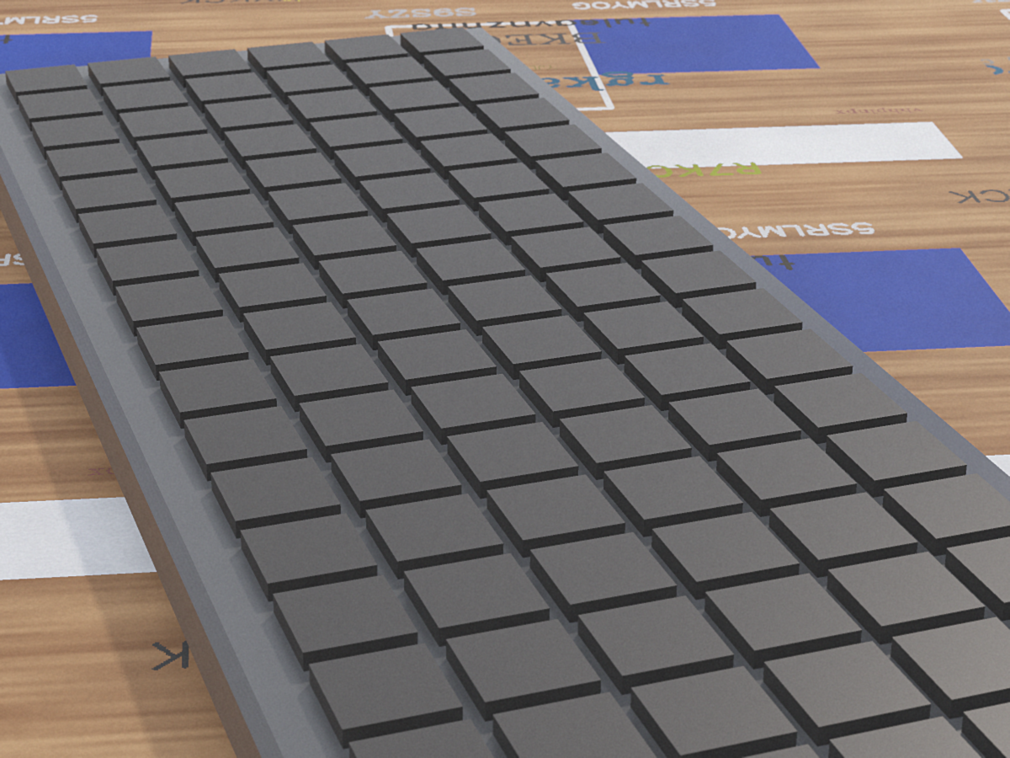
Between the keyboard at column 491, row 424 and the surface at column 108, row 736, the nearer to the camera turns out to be the surface at column 108, row 736.
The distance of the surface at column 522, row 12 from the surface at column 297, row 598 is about 34 cm.
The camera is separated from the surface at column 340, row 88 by 52 cm.
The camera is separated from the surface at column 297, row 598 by 32 cm.
